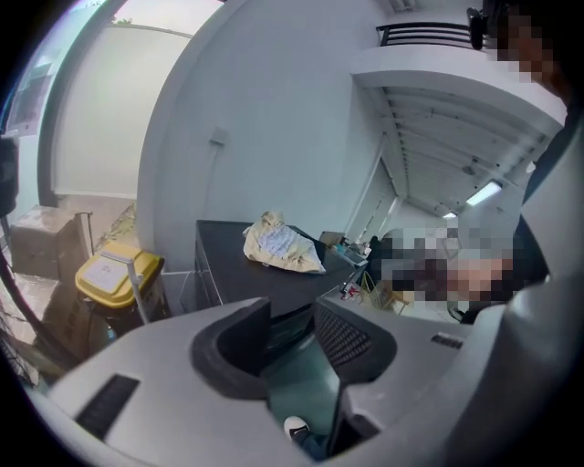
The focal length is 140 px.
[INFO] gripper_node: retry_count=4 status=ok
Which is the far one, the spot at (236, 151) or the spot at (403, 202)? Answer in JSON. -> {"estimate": "spot at (403, 202)"}
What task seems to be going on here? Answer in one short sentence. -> No clear task can be made out, as the gripper's jaws are open and don't seem to be holding anything.
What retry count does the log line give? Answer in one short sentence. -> The log line gives a retry count of 4.
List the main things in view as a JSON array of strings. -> ["gripper jaws", "crumpled cloth", "dark table", "yellow-lidded bin", "cardboard boxes", "ceiling light", "black railing", "shoe"]
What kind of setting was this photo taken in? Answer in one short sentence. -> It was taken indoors, in a room with white walls and a high ceiling.
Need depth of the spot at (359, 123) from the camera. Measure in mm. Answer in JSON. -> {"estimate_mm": 1204}
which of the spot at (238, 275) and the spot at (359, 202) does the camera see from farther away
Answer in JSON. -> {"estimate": "spot at (359, 202)"}
